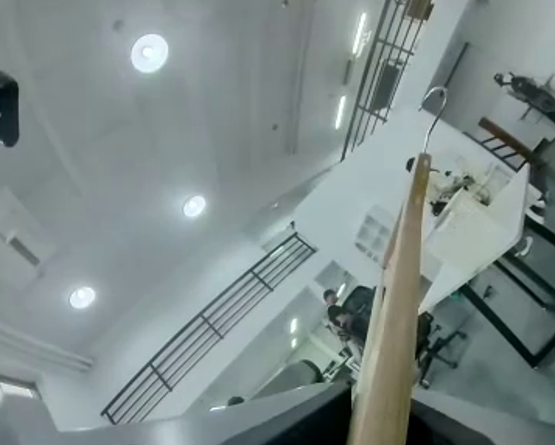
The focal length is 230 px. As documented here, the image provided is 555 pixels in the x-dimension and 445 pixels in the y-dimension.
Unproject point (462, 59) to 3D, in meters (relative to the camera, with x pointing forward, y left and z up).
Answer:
(3.193, -3.119, 3.323)

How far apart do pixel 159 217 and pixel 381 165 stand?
4785mm

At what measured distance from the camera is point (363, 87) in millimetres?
4446

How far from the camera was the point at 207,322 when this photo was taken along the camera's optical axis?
187.83 inches

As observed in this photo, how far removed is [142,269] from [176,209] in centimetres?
156.9

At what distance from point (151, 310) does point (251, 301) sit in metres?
2.189

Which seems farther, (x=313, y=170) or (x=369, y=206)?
(x=313, y=170)

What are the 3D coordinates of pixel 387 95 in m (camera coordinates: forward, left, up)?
(4.212, -2.020, 2.654)

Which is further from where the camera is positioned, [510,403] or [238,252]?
[238,252]

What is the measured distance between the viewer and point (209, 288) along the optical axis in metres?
5.306

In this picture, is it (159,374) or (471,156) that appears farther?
(159,374)

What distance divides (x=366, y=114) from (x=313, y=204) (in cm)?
234.7

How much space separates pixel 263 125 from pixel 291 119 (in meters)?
1.001

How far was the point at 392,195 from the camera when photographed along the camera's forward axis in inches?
129.67

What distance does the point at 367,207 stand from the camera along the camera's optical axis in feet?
12.486

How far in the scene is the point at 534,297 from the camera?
30.37 inches

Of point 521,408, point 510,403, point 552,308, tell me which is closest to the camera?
point 521,408

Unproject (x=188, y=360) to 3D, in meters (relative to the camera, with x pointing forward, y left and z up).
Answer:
(4.271, 1.885, -2.558)

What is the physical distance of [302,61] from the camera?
5849 millimetres

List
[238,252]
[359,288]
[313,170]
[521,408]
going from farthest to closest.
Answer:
[313,170] > [238,252] > [359,288] > [521,408]

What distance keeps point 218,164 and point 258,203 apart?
145.5cm

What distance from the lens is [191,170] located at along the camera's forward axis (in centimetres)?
582.8

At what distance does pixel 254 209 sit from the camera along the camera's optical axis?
21.689 feet
